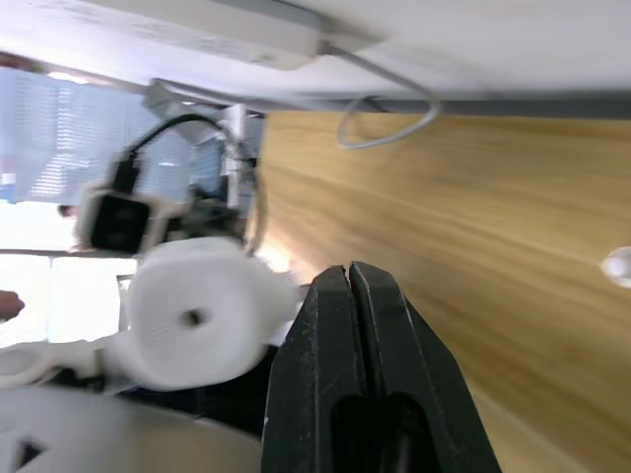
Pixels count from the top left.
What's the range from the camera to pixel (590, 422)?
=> approximately 10.6 in
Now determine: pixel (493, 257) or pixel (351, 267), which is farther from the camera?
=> pixel (493, 257)
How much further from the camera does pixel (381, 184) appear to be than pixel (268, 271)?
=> approximately 11.9 in
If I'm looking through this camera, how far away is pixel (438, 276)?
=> approximately 15.2 in
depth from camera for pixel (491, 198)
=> approximately 13.6 in
